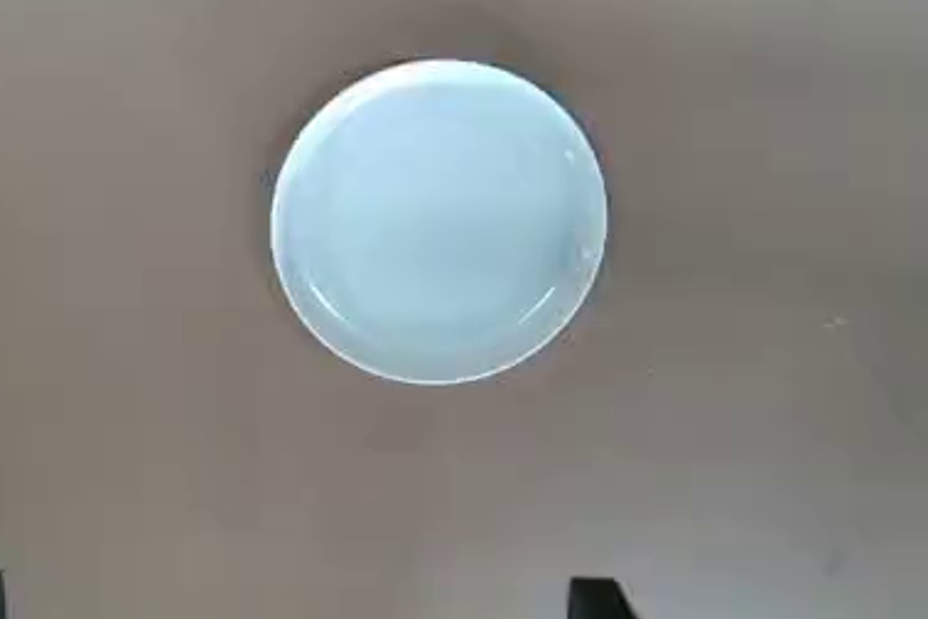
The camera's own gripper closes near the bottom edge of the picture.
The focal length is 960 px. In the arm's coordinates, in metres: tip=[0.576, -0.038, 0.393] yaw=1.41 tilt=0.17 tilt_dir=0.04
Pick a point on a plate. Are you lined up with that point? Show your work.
Plate: pixel (440, 195)
Where the gripper would land: (314, 169)
Error right in the picture ≈ 0.071 m
Error up in the picture ≈ -0.017 m
Picture right, in the arm's axes = (cos(yaw), sin(yaw)) = (cos(1.41), sin(1.41)) = (0.160, 0.987)
Picture up, in the arm's axes = (-sin(yaw), cos(yaw)) = (-0.987, 0.160)
Move = error right × picture right + error up × picture up = 0.071 × (0.160, 0.987) + (-0.017) × (-0.987, 0.160) = (0.028, 0.067) m
Target = tip + move = (0.576, -0.038) + (0.028, 0.067) = (0.604, 0.029) m
Length of the move = √(0.028² + 0.067²) = 0.073 m
Lined up (within 0.02 m)? 0.073 ≥ 0.02, so no
